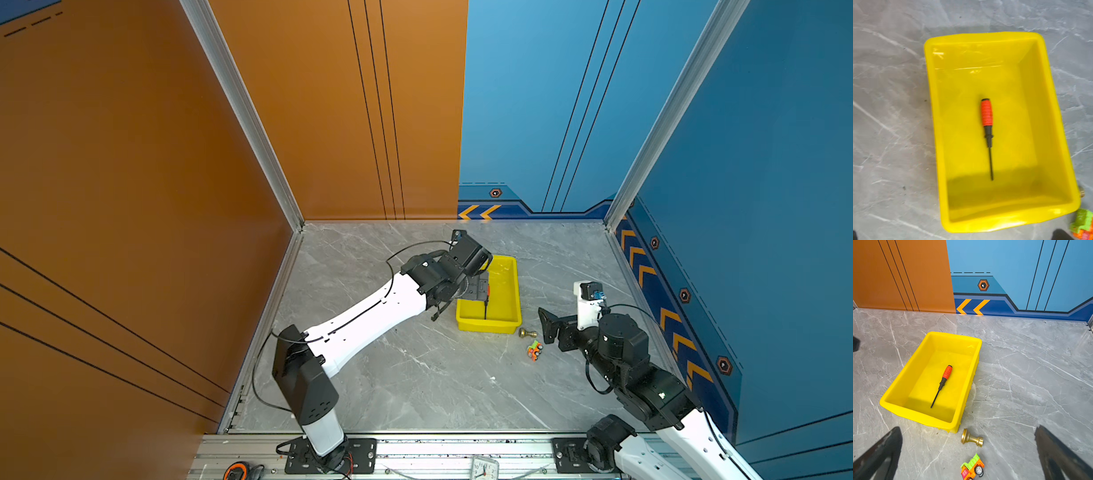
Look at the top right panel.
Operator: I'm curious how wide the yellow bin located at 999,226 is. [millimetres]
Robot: 182 mm
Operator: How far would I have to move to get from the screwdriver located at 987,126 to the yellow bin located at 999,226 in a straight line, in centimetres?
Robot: 14.4 cm
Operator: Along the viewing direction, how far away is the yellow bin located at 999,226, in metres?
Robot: 0.239 m
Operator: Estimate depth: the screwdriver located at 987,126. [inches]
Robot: 12.9 in
